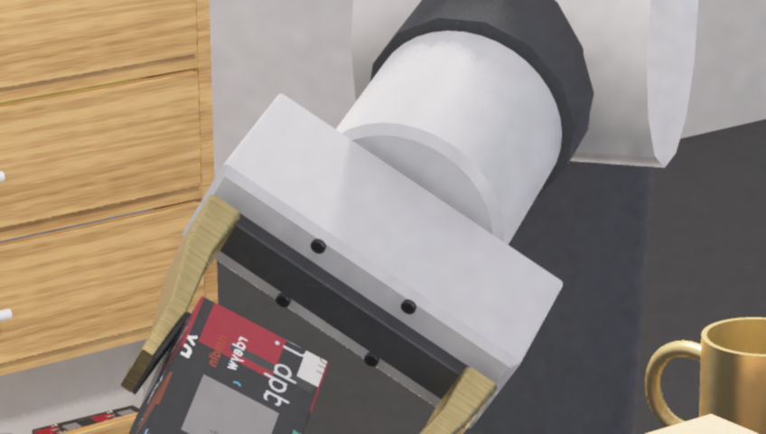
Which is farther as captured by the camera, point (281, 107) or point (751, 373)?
point (751, 373)

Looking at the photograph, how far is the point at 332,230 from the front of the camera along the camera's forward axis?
800 mm

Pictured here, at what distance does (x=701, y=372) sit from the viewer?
4.934ft

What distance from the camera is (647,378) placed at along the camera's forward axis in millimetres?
1536

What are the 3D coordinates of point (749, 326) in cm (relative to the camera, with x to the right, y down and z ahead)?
(22.0, 6.6, 153.1)

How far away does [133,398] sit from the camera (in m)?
2.992

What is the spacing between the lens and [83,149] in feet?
8.944

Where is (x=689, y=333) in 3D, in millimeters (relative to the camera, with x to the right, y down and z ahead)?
(451, 171, 3753)

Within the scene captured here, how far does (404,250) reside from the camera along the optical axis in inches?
31.82

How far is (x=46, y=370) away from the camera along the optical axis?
290.7 centimetres

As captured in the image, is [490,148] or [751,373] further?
[751,373]

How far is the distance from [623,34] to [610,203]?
0.209 metres

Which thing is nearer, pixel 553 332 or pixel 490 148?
pixel 490 148

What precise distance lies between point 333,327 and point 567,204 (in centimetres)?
29.5

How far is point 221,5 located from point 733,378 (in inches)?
105.87

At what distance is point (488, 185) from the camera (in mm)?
830

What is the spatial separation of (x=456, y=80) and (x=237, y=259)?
4.07 inches

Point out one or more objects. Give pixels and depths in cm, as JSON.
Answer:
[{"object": "mug", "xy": [721, 373], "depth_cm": 148.2}]
